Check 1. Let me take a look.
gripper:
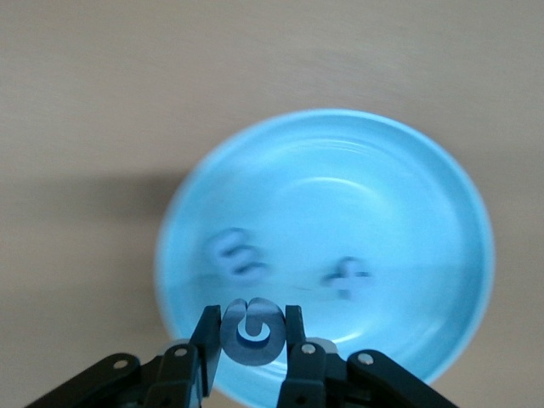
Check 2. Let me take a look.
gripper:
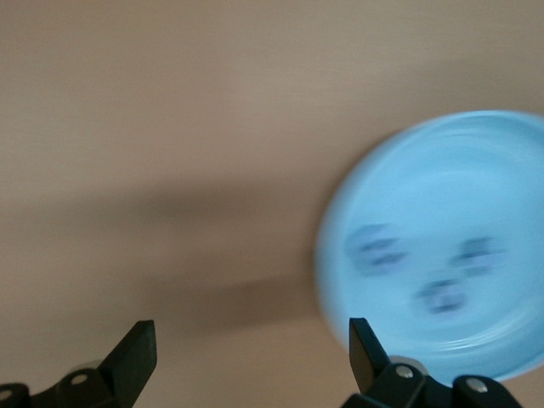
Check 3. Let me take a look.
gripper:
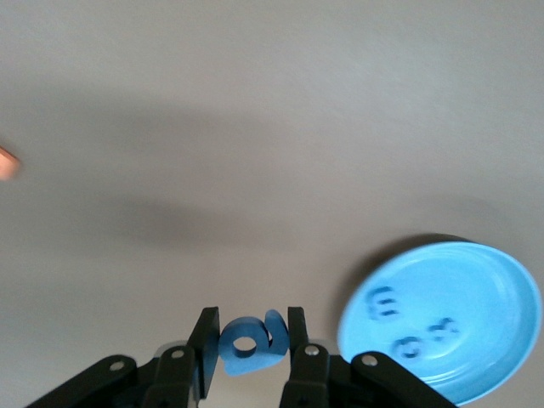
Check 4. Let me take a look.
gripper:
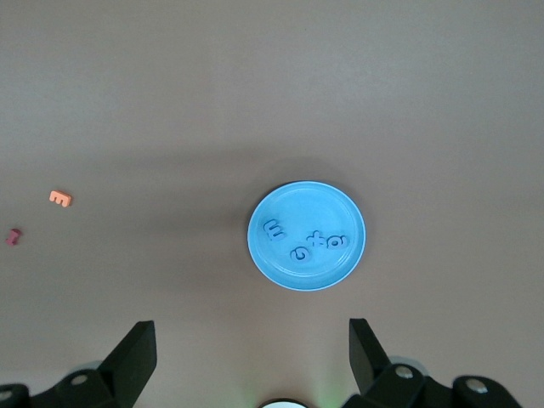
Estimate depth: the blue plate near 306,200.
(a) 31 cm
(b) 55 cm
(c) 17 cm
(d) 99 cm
b
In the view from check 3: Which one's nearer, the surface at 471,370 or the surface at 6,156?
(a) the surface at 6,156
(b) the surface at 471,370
a
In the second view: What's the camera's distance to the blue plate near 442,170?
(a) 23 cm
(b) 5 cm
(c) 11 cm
a
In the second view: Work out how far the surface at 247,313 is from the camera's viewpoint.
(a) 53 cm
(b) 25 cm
b
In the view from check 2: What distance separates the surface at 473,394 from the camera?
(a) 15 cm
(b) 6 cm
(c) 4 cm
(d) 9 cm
d
